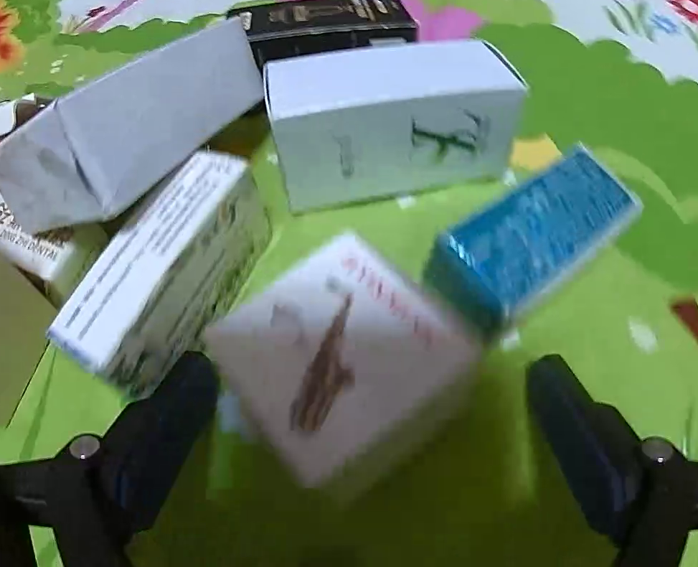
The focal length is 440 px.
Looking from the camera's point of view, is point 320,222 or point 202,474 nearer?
point 202,474

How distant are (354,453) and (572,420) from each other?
47mm

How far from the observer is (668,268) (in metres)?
0.131

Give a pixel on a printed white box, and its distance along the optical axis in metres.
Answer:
(167, 262), 0.102 metres

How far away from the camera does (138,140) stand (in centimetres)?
10.5

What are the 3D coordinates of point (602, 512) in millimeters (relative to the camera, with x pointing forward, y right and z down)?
(63, 45, 44)

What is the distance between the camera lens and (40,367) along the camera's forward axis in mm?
123

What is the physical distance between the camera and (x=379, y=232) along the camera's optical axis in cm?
14.7

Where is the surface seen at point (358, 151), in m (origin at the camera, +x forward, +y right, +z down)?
(0.135, 0.003, -0.042)

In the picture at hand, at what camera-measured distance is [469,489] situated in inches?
4.01

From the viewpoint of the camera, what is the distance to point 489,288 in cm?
10.3

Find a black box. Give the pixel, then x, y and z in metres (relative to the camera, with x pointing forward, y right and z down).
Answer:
(328, 18), at (0.159, -0.010, -0.109)

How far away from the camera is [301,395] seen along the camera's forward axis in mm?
76

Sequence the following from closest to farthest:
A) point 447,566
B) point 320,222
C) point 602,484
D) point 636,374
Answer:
point 602,484
point 447,566
point 636,374
point 320,222

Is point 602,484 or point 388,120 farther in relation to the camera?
point 388,120

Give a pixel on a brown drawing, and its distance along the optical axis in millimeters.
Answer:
(319, 379), 77 millimeters

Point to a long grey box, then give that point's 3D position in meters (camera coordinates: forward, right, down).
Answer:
(130, 138), at (0.102, -0.059, -0.037)

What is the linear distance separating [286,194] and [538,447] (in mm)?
112

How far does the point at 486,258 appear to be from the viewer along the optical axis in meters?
0.106

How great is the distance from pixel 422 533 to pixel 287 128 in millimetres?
116

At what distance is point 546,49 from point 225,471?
24.4 cm

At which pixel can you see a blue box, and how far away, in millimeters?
(531, 234), 110 millimeters
